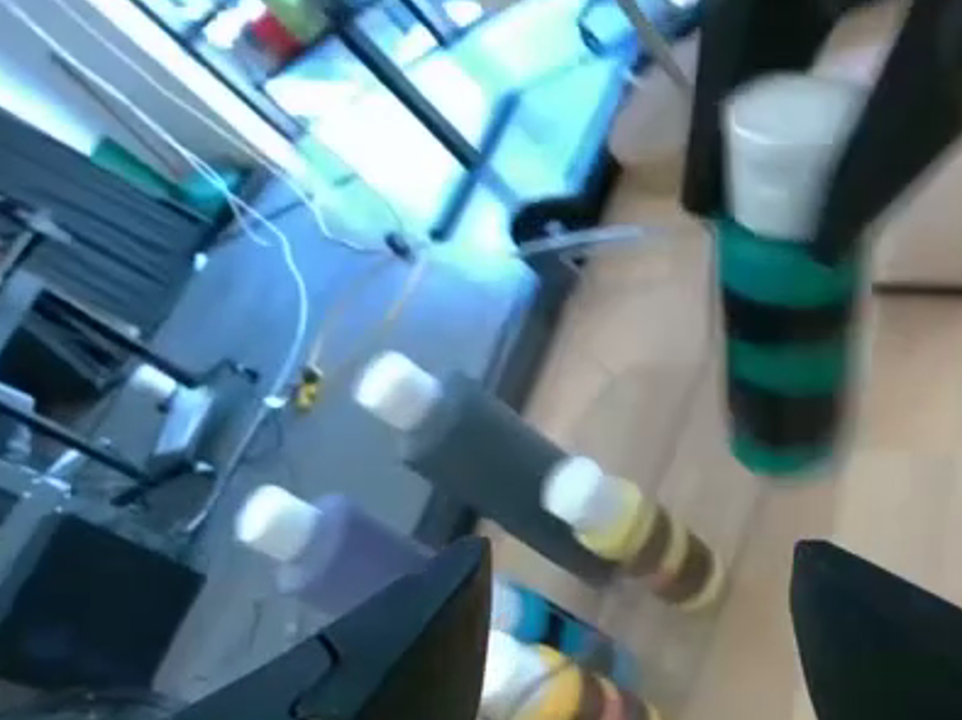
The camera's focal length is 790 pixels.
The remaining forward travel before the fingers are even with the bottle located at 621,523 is 197 mm.
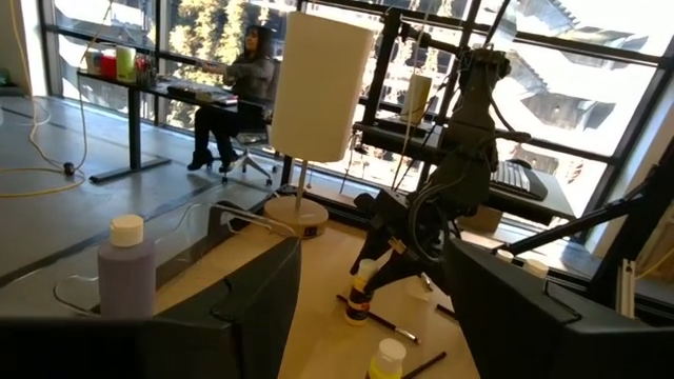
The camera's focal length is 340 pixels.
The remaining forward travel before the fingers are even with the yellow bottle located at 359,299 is 305 mm.
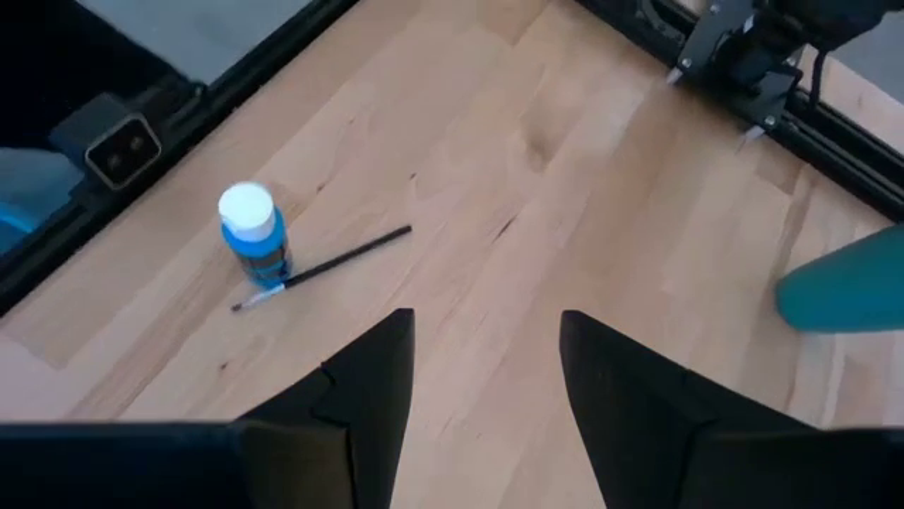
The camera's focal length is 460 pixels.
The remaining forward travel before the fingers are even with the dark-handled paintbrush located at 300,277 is 205 mm.
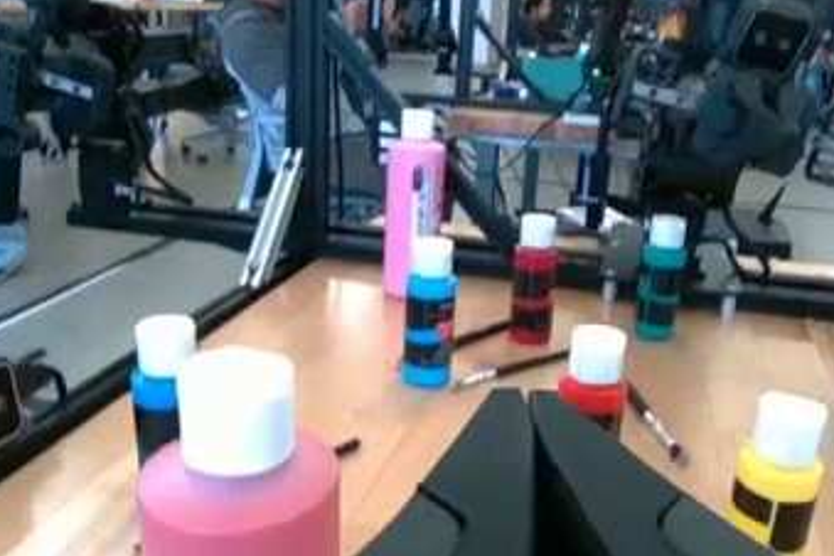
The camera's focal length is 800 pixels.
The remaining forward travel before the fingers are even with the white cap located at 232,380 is 73 mm.
